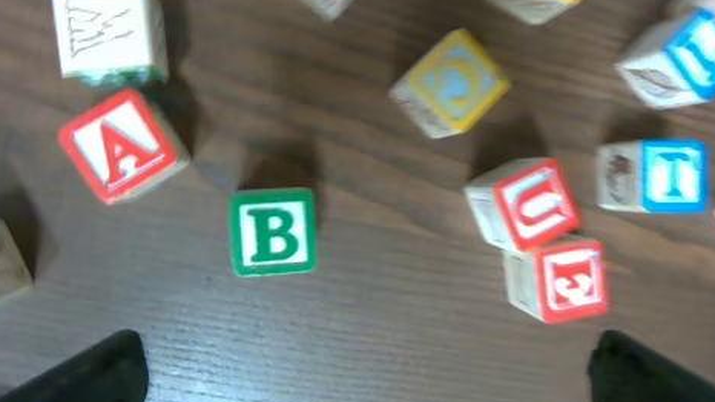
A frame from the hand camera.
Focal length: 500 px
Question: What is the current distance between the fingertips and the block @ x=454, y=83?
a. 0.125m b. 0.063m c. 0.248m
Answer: a

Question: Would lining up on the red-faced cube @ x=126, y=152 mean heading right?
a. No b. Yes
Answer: a

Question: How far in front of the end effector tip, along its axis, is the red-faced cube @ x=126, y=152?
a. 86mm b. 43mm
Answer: a

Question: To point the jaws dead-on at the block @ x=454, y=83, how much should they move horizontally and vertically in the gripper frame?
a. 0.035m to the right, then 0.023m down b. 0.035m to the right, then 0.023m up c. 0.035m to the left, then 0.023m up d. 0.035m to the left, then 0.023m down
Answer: b

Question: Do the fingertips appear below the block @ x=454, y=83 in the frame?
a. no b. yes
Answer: b

